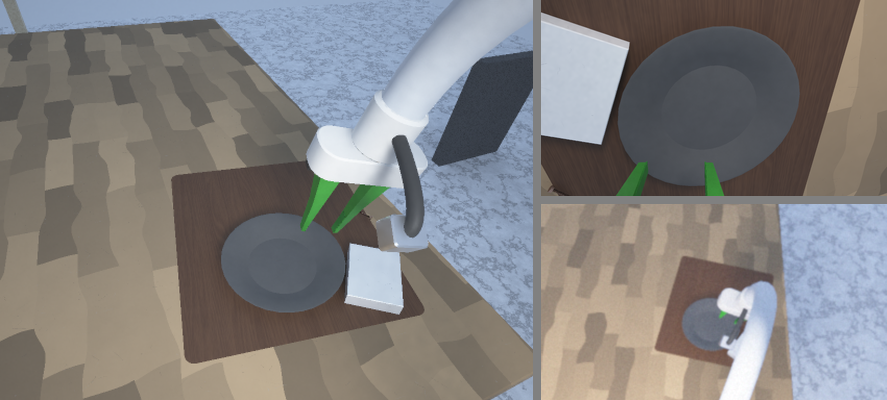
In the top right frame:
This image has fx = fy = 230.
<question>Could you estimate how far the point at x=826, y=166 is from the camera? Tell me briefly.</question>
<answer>It's roughly 0.34 m from the lens.</answer>
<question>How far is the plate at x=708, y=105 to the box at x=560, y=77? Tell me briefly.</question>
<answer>About 0.13 m, straight-line.</answer>
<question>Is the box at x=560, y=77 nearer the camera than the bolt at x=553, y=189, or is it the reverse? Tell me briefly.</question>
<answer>The closer one is the box.</answer>
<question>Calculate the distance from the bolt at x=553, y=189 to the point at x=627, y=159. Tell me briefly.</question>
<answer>0.08 m or so.</answer>
